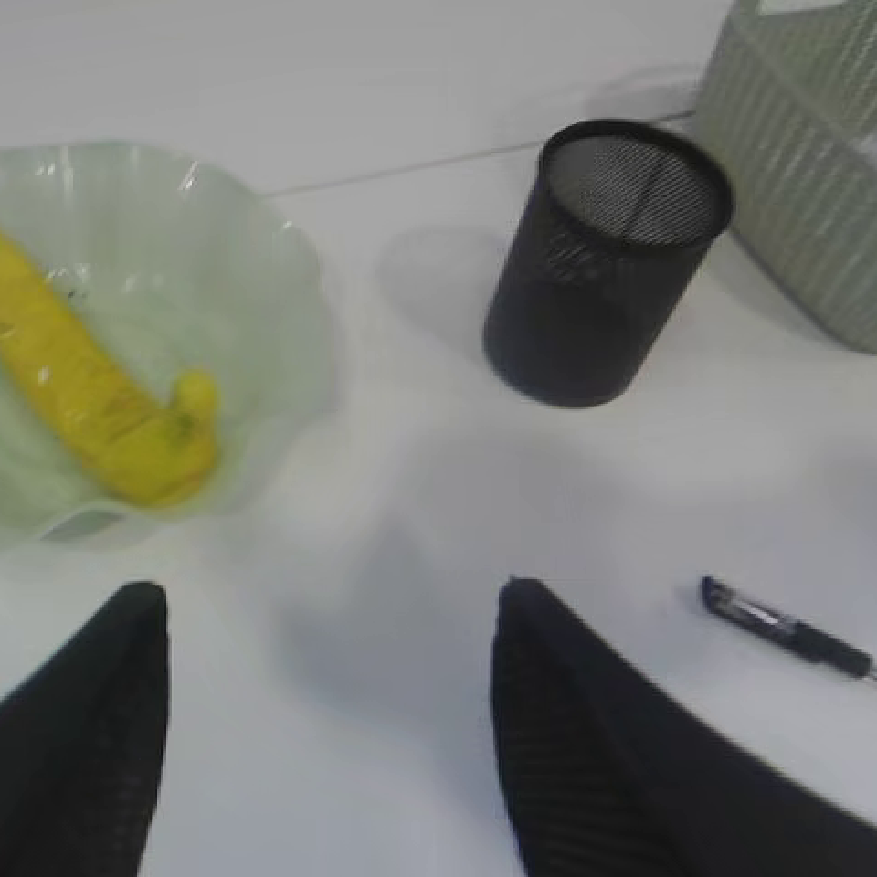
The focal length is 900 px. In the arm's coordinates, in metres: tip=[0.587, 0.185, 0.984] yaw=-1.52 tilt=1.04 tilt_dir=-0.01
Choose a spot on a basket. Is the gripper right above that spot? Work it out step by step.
Basket: pixel (810, 165)
Spot straight below the gripper: below the picture
Error right in the picture ≈ 0.251 m
Error up in the picture ≈ 0.321 m
Picture right, in the arm's axes = (cos(yaw), sin(yaw)) = (cos(-1.52), sin(-1.52)) = (0.051, -0.999)
Picture up, in the arm's axes = (-sin(yaw), cos(yaw)) = (0.999, 0.051)
Move = error right × picture right + error up × picture up = 0.251 × (0.051, -0.999) + 0.321 × (0.999, 0.051) = (0.333, -0.234) m
Target = tip + move = (0.587, 0.185) + (0.333, -0.234) = (0.920, -0.049) m
Distance to move = √(0.333² + (-0.234)²) = 0.407 m
Lined up (within 0.02 m)? 0.407 ≥ 0.02, so no
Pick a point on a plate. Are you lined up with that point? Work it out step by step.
Plate: pixel (278, 273)
Spot straight below the gripper: below the picture
Error right in the picture ≈ -0.005 m
Error up in the picture ≈ 0.258 m
Picture right, in the arm's axes = (cos(yaw), sin(yaw)) = (cos(-1.52), sin(-1.52)) = (0.051, -0.999)
Picture up, in the arm's axes = (-sin(yaw), cos(yaw)) = (0.999, 0.051)
Move = error right × picture right + error up × picture up = -0.005 × (0.051, -0.999) + 0.258 × (0.999, 0.051) = (0.257, 0.018) m
Target = tip + move = (0.587, 0.185) + (0.257, 0.018) = (0.844, 0.203) m
Distance to move = √(0.257² + 0.018²) = 0.258 m
Lined up (within 0.02 m)? 0.258 ≥ 0.02, so no
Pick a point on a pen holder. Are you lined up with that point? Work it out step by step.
Pen holder: pixel (605, 258)
Spot straight below the gripper: below the picture
Error right in the picture ≈ 0.128 m
Error up in the picture ≈ 0.229 m
Picture right, in the arm's axes = (cos(yaw), sin(yaw)) = (cos(-1.52), sin(-1.52)) = (0.051, -0.999)
Picture up, in the arm's axes = (-sin(yaw), cos(yaw)) = (0.999, 0.051)
Move = error right × picture right + error up × picture up = 0.128 × (0.051, -0.999) + 0.229 × (0.999, 0.051) = (0.235, -0.116) m
Target = tip + move = (0.587, 0.185) + (0.235, -0.116) = (0.822, 0.069) m
Distance to move = √(0.235² + (-0.116)²) = 0.262 m
Lined up (within 0.02 m)? 0.262 ≥ 0.02, so no
